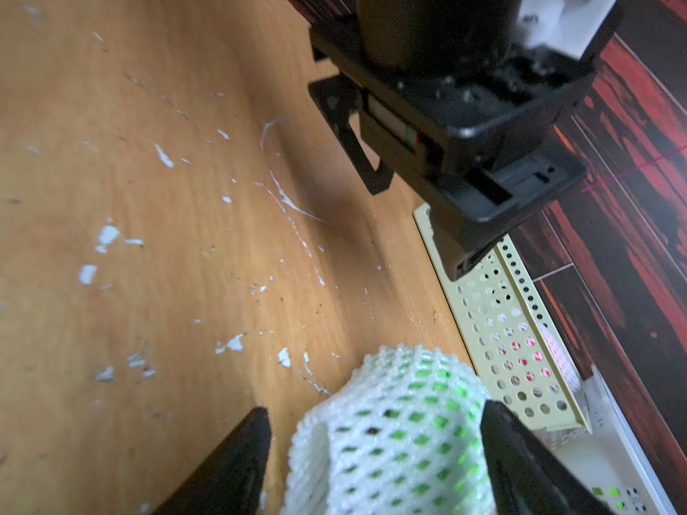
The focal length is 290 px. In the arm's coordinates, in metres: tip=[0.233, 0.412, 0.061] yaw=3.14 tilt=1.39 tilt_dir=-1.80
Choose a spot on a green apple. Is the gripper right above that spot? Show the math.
Green apple: pixel (418, 441)
Where the gripper would land: (347, 427)
Gap right in the image ~ 0.019 m
Gap up in the image ~ -0.003 m
Image right, in the arm's axes = (cos(yaw), sin(yaw)) = (cos(3.14), sin(3.14)) = (-1.000, 0.002)
Image up, in the arm's axes = (-sin(yaw), cos(yaw)) = (-0.002, -1.000)
Move = gap right * image right + gap up * image up = 0.019 * (-1.000, 0.002) + (-0.003) * (-0.002, -1.000) = (-0.019, 0.003) m
New position = tip + move = (0.233, 0.412) + (-0.019, 0.003) = (0.214, 0.415) m
Length of the move = sqrt((-0.019)**2 + 0.003**2) = 0.019 m
Lined up (within 0.02 m)? 0.019 < 0.02, so yes
